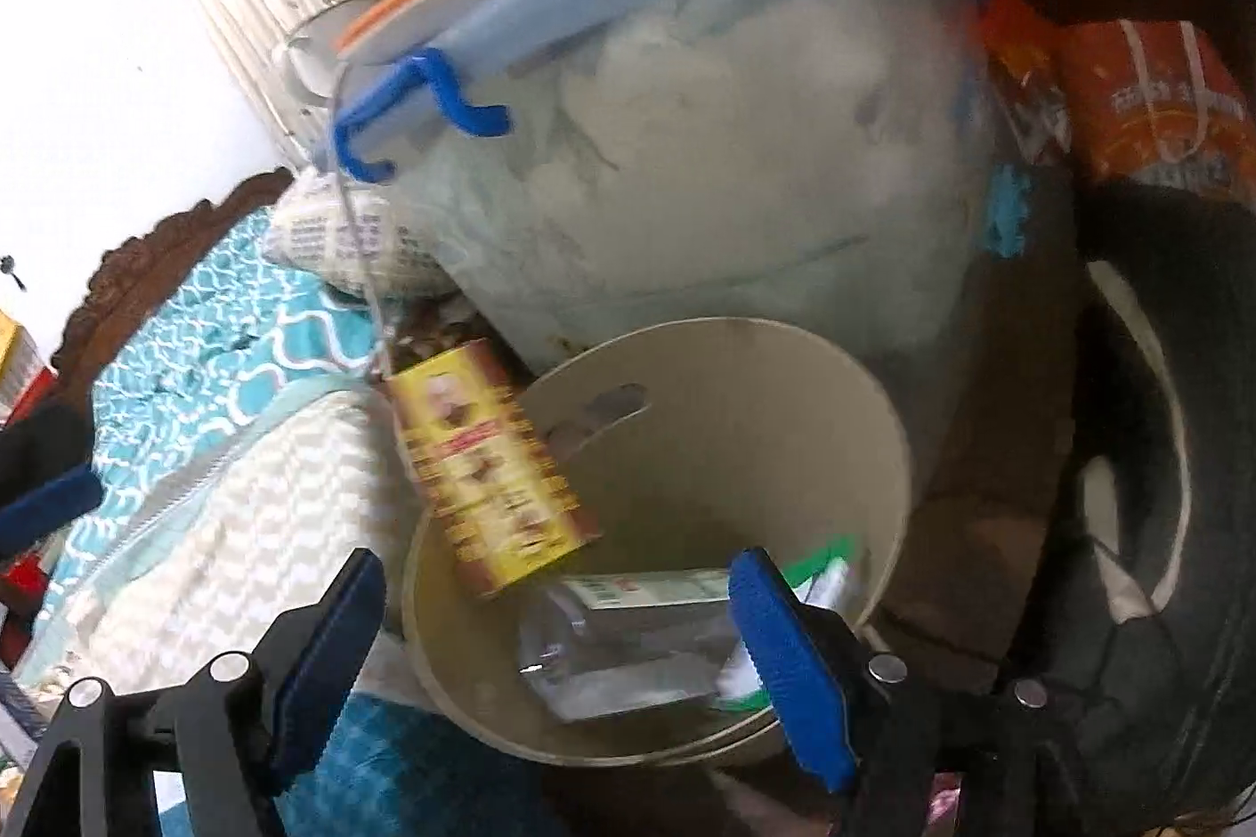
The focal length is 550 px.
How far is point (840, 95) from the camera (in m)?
0.149
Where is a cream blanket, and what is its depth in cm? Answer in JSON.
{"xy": [245, 527], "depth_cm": 37.0}
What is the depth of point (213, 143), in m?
1.809
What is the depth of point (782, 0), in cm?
12.9
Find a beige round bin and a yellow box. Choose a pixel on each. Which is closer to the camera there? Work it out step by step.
Beige round bin: at (814, 385), depth ≈ 22.2 cm
Yellow box: at (494, 465), depth ≈ 26.0 cm
Compare the depths: 22.2 < 26.0
Closer to the camera: beige round bin
